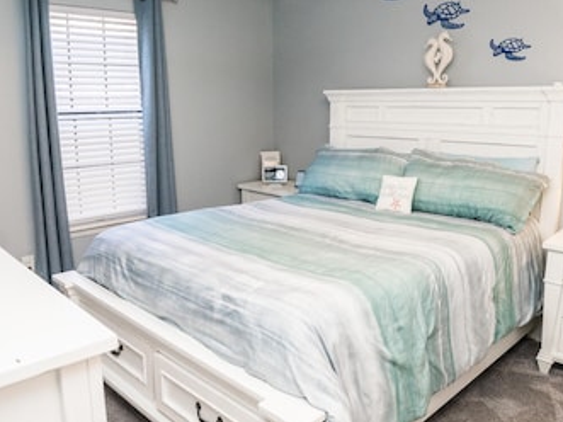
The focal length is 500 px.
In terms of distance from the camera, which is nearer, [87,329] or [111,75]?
[87,329]

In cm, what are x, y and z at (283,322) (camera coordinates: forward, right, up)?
(166, 0, -37)

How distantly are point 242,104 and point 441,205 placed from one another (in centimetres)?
216

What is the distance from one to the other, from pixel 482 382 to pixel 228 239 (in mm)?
1479

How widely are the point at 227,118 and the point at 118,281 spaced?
228cm

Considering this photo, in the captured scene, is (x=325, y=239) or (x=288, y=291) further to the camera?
(x=325, y=239)

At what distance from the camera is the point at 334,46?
405 cm

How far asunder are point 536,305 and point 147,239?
6.88 feet

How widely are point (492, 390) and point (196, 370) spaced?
1540 millimetres

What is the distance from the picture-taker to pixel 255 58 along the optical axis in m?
4.44

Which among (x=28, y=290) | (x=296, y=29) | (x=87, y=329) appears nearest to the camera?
(x=87, y=329)

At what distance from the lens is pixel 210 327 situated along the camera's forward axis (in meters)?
1.87

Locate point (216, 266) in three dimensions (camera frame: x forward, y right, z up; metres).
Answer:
(2.07, -0.27, -0.23)

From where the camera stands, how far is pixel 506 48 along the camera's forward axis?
3108 millimetres

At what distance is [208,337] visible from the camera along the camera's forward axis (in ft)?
6.15

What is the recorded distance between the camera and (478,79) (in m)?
3.25

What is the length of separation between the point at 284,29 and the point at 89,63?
5.86 ft

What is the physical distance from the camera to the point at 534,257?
278cm

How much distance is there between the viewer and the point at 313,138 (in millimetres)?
4354

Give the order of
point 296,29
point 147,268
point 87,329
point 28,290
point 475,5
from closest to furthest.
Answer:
point 87,329, point 28,290, point 147,268, point 475,5, point 296,29

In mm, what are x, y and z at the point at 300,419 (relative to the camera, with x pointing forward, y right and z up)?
(1488, 51, -611)

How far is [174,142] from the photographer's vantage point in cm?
397
